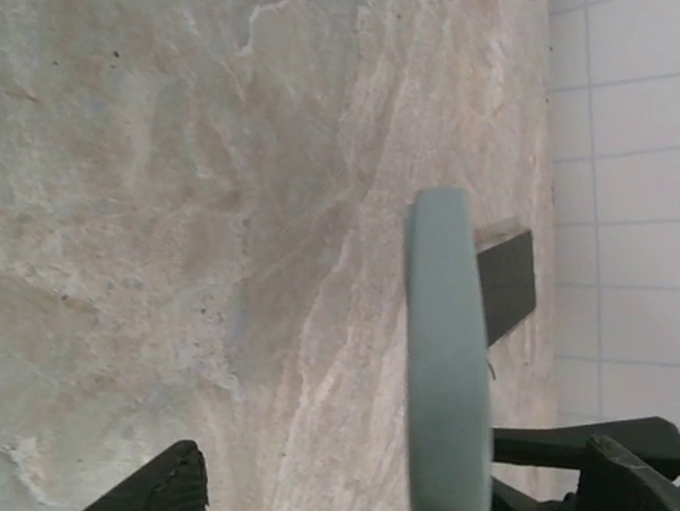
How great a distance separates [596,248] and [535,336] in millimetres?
152

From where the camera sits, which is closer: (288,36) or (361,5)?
(288,36)

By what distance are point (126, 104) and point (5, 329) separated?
0.09 metres

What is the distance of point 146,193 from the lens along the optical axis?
8.53 inches

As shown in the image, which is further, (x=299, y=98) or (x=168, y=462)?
(x=299, y=98)

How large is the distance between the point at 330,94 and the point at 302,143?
3.5 cm

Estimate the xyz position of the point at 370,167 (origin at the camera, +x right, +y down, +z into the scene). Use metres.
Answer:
(0.017, -0.049, 0.323)

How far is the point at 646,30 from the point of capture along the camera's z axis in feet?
1.86

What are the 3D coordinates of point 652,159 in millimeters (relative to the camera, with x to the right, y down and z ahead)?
(317, -97, 568)

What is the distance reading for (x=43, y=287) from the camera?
0.19 meters

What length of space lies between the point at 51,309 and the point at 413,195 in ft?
0.73

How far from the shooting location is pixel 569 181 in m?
0.62

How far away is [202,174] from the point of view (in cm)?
23.6

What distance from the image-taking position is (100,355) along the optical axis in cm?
20.1

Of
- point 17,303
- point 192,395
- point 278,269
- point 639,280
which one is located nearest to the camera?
point 17,303

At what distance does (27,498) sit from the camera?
0.596 feet

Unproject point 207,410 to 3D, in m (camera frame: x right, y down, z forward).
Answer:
(-0.053, 0.062, 0.234)

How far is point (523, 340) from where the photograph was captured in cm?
49.5

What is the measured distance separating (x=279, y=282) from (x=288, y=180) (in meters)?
0.05

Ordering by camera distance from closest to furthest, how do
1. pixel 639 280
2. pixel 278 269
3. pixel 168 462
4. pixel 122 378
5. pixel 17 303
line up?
1. pixel 168 462
2. pixel 17 303
3. pixel 122 378
4. pixel 278 269
5. pixel 639 280

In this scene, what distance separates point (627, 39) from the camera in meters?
0.58

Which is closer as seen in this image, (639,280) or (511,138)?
(511,138)

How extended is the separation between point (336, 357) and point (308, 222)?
0.07 metres
